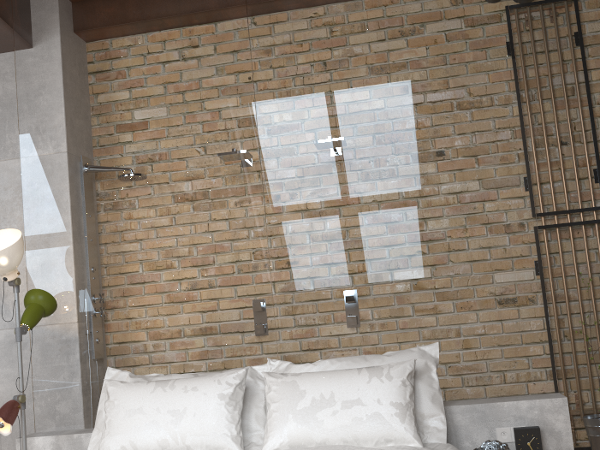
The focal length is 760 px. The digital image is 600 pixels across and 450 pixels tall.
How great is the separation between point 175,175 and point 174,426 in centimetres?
144

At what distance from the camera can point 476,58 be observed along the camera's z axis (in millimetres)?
4055

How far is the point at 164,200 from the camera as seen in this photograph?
423cm

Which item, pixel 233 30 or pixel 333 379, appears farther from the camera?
pixel 233 30

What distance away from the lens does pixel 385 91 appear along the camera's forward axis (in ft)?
13.5

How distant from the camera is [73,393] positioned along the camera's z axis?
13.7 feet

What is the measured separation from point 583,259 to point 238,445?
2.60 m

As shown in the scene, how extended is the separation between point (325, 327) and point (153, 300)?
38.0 inches

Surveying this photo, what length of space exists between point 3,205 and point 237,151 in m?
1.87

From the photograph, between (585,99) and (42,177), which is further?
(585,99)

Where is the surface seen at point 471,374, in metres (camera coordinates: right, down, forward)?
(0.87, 0.76, 3.87)

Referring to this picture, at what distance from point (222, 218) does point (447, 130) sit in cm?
130

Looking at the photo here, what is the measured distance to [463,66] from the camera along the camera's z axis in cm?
406

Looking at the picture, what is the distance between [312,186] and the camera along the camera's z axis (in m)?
4.11

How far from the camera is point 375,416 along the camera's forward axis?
10.8 ft

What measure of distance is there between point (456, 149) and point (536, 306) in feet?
2.98

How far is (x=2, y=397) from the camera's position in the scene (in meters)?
4.91

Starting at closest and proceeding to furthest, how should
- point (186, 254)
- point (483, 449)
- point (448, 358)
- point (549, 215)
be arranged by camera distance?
point (483, 449)
point (448, 358)
point (186, 254)
point (549, 215)

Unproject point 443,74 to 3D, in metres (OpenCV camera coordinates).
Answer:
(0.77, -0.81, 4.07)

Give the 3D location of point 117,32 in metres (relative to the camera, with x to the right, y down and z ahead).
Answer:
(-1.05, -1.11, 4.39)

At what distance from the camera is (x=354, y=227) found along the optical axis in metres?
4.05

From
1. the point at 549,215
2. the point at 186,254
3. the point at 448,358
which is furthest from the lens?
the point at 549,215
